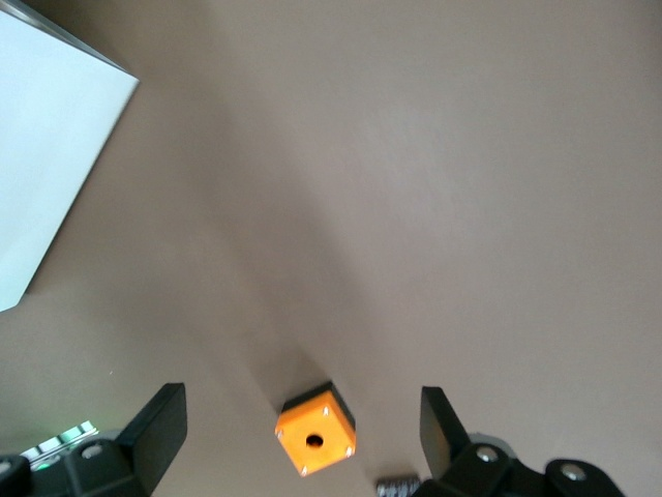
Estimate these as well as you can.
Question: Camera distance of the point at <308, 255> (metres)?
Answer: 0.514 metres

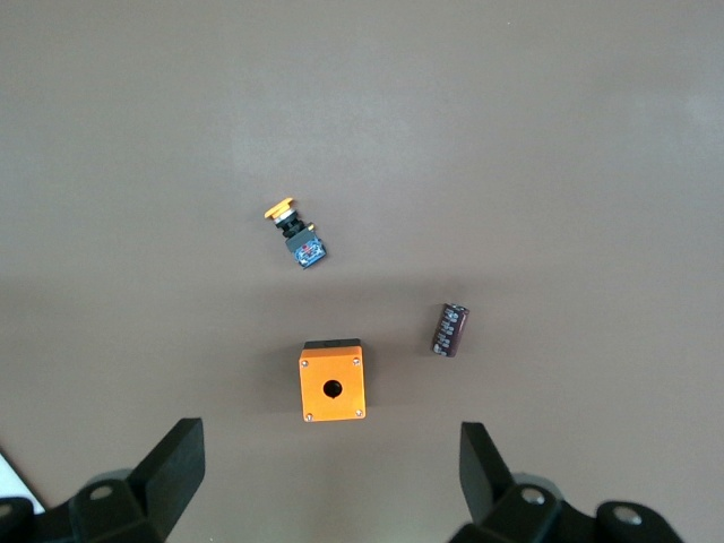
Question: Camera distance of the point at <413, 525> (metres)?
Answer: 0.602 metres

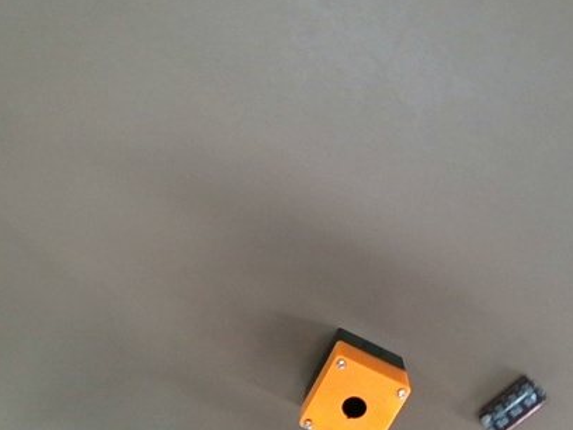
Question: Camera distance of the point at <204, 295> (metres)?
Answer: 0.520 metres

